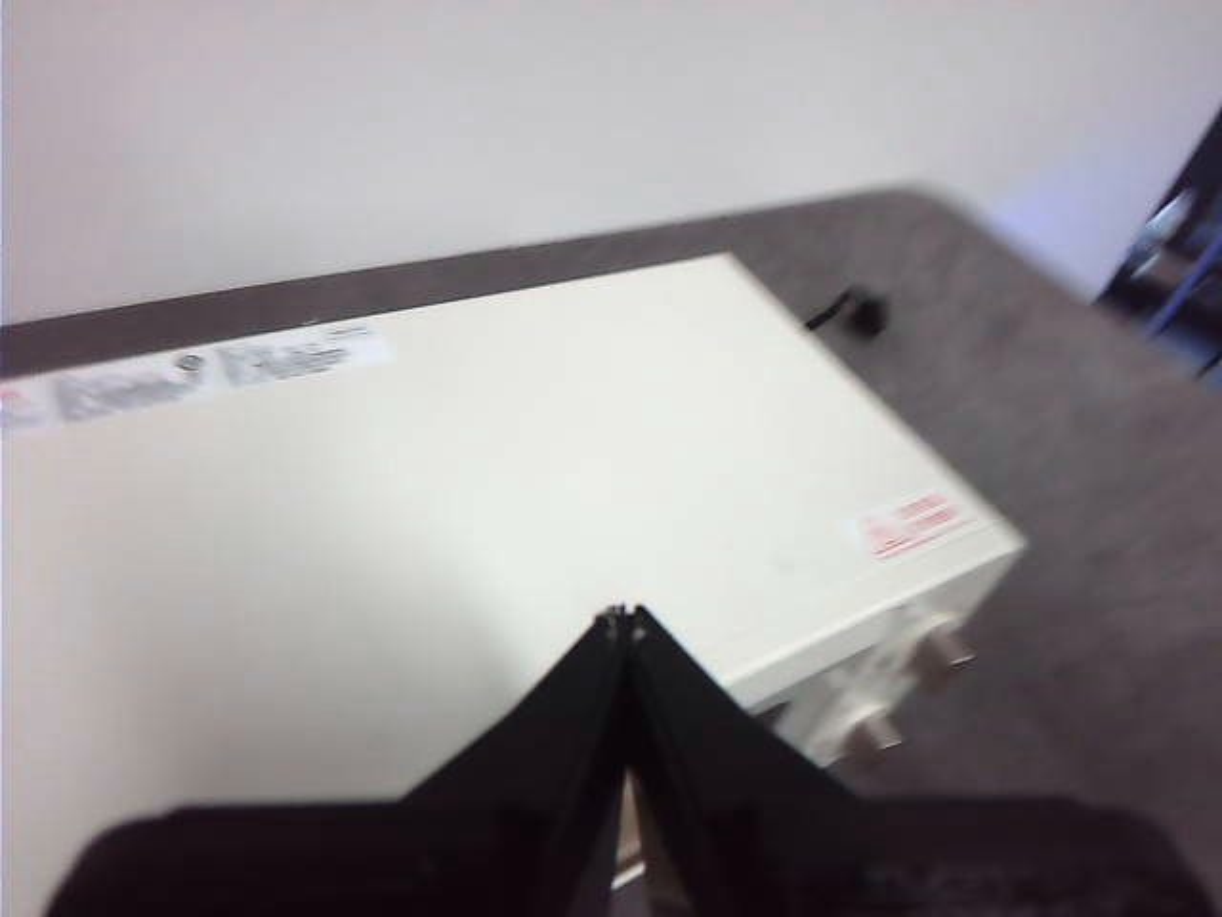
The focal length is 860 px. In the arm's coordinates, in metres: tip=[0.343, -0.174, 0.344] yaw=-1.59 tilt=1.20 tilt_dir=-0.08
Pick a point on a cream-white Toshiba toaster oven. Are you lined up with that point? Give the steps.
Cream-white Toshiba toaster oven: pixel (480, 480)
Going straight down, the gripper lands: below the picture
Error right in the picture: about -0.035 m
Error up in the picture: about 0.154 m
Picture right, in the arm's axes = (cos(yaw), sin(yaw)) = (cos(-1.59), sin(-1.59)) = (-0.019, -1.000)
Picture up, in the arm's axes = (-sin(yaw), cos(yaw)) = (1.000, -0.019)
Move = error right * picture right + error up * picture up = -0.035 * (-0.019, -1.000) + 0.154 * (1.000, -0.019) = (0.155, 0.032) m
Target = tip + move = (0.343, -0.174) + (0.155, 0.032) = (0.498, -0.142) m
Distance to move = sqrt(0.155^2 + 0.032^2) = 0.158 m
Lined up (within 0.02 m)? 0.158 >= 0.02, so no
